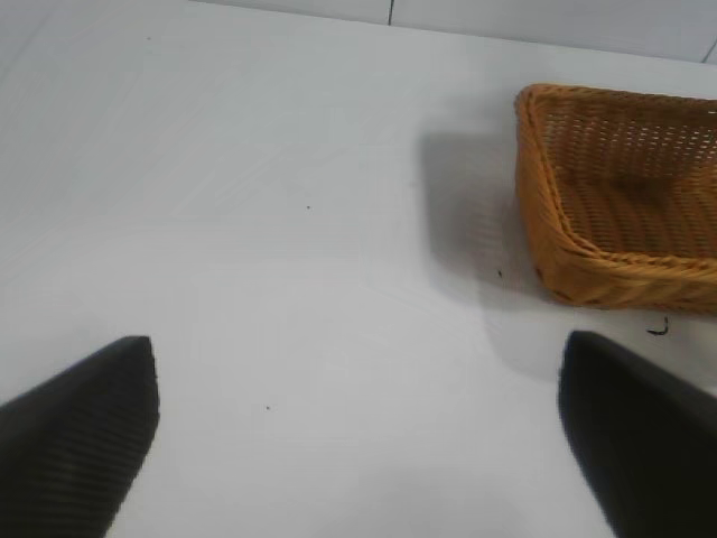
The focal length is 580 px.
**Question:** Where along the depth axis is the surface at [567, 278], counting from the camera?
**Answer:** 412 mm

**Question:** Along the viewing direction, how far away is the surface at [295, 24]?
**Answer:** 658 mm

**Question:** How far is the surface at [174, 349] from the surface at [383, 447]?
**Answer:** 157 mm

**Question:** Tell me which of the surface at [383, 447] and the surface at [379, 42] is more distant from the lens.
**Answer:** the surface at [379, 42]

